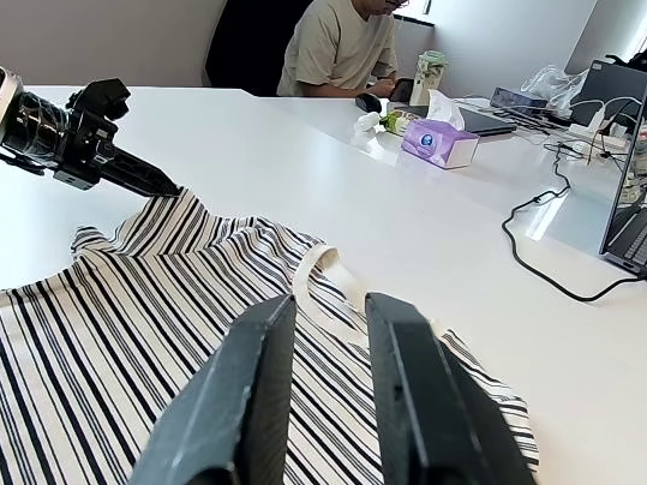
Input: I want to know how far the spot at pixel (x=491, y=209) is from the camera. Reply in plain English.
Output: Its depth is about 62.3 centimetres.
Input: Determine the additional camera distance of the spot at pixel (x=412, y=157) over the spot at pixel (x=543, y=345). Reply in plain English.
Output: by 43.0 centimetres
Input: Order the spot at pixel (x=220, y=263) and the spot at pixel (x=484, y=160) by distance to the camera: which is closest? Reply in plain English.
Output: The spot at pixel (x=220, y=263) is closer to the camera.
Input: Not the pixel distance, the real one: how far is the spot at pixel (x=196, y=291) from the spot at pixel (x=412, y=157)? Reply in plain English.
Output: About 58.9 centimetres, straight-line.
Input: what is distance between the spot at pixel (x=484, y=160) and the spot at pixel (x=491, y=209)
Reply in plain English.
Output: That's roughly 28.4 centimetres.
Input: Let me know the depth of the spot at pixel (x=13, y=118). Reply in plain English.
Output: The depth is 28.7 centimetres.
